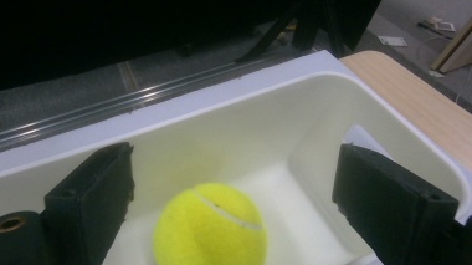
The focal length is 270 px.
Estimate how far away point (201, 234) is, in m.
0.139
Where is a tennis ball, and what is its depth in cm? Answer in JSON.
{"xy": [210, 235], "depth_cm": 13.8}
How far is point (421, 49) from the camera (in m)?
1.429
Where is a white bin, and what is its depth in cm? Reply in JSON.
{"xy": [268, 107], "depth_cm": 16.7}
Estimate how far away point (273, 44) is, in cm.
143.9
